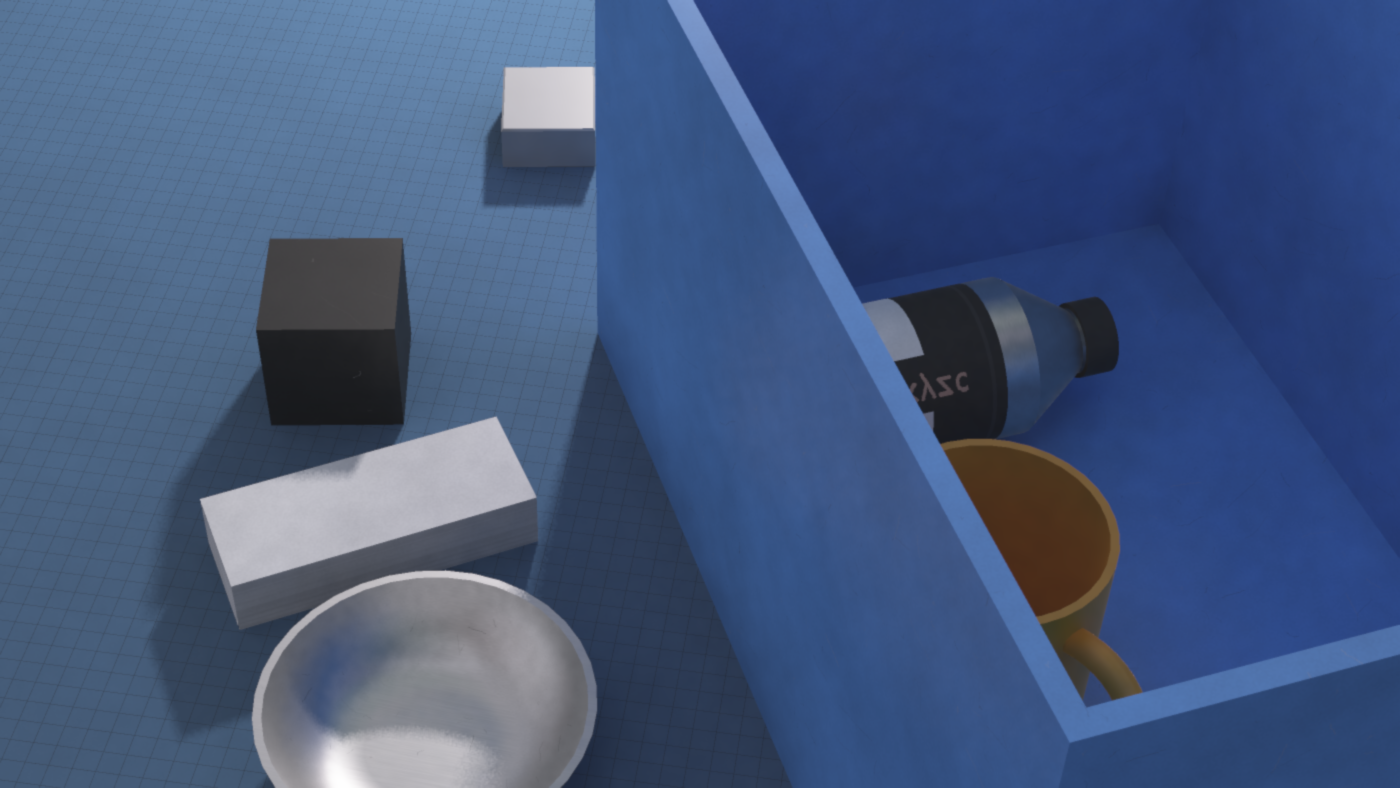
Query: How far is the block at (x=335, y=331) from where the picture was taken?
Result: 82.8 centimetres
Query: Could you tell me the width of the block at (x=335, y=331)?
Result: 6.2 centimetres
